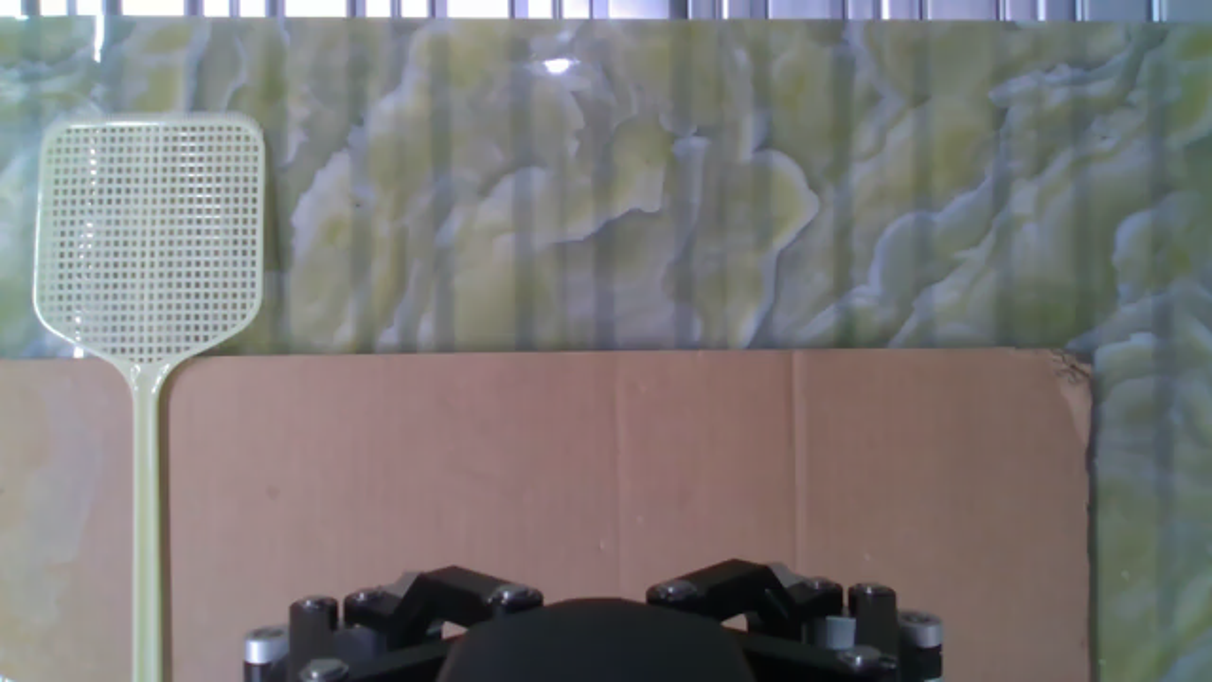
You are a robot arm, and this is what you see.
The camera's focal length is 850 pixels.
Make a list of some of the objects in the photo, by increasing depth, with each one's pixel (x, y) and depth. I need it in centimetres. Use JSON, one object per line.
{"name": "yellow plastic fly swatter", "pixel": [150, 230], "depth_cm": 41.4}
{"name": "brown cardboard sheet", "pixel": [957, 482], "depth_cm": 41.4}

